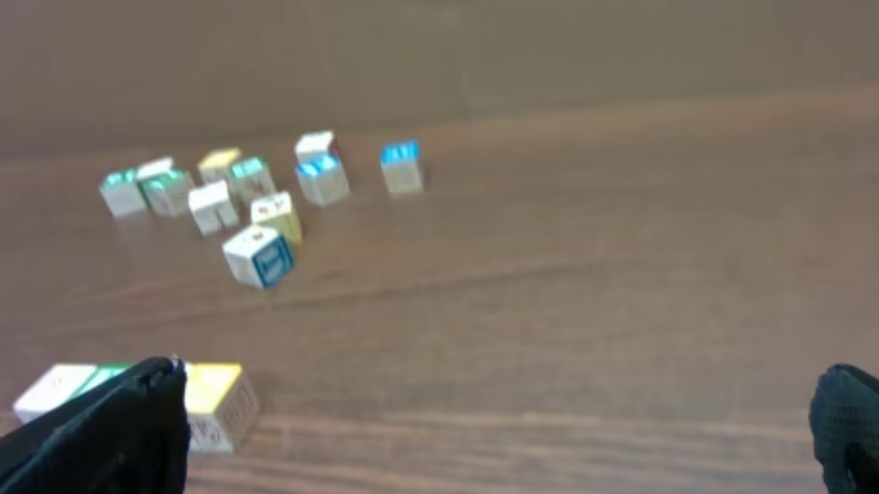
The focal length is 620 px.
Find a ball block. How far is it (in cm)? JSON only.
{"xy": [258, 254], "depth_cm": 42.3}
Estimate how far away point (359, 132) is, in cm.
66.2
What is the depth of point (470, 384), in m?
0.326
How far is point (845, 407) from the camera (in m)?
0.086
